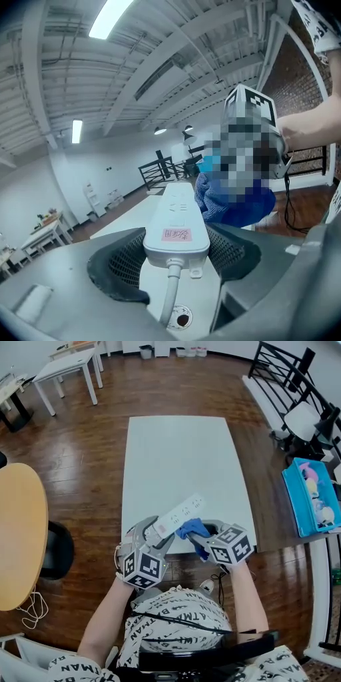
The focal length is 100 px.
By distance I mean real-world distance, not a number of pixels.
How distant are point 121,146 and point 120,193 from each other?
195.0 cm

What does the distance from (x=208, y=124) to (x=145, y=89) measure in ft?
11.87

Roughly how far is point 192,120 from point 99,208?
18.811ft

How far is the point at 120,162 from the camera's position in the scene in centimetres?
388.8

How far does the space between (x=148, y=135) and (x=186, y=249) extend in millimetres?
5397

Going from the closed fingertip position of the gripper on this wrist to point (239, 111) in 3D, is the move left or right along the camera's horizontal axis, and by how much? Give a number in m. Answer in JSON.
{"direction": "right", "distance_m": 0.081}

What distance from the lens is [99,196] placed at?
312.4 centimetres

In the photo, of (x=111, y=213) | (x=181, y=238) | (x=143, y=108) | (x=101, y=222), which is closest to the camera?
(x=181, y=238)

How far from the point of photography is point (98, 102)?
199.1 cm

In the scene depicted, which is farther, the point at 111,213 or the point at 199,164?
the point at 111,213

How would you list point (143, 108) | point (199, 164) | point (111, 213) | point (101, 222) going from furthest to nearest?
point (143, 108)
point (111, 213)
point (101, 222)
point (199, 164)

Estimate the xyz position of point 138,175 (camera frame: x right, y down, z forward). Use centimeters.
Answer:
(-144.2, 22.2, 436.8)

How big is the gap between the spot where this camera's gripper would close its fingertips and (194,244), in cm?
4.4

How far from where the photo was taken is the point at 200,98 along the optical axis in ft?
12.79

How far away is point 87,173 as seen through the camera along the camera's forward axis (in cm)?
293.3

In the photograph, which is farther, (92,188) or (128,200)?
(128,200)

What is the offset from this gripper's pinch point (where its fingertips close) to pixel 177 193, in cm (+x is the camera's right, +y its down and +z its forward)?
(0.1, -2.3, 2.9)

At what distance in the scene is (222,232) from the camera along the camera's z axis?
66 mm

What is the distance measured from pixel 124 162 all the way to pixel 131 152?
0.53 metres

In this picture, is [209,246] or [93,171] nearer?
[209,246]

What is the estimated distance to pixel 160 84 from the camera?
80.31 inches

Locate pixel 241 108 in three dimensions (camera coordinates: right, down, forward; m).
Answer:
(0.093, -0.082, 0.104)

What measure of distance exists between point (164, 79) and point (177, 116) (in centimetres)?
324.6

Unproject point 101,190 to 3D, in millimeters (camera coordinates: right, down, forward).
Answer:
(-2511, 711, 3217)

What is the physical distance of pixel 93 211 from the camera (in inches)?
109.55

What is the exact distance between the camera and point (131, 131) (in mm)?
4351

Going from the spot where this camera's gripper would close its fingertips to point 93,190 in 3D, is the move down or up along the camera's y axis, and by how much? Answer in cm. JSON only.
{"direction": "down", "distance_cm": 60.1}
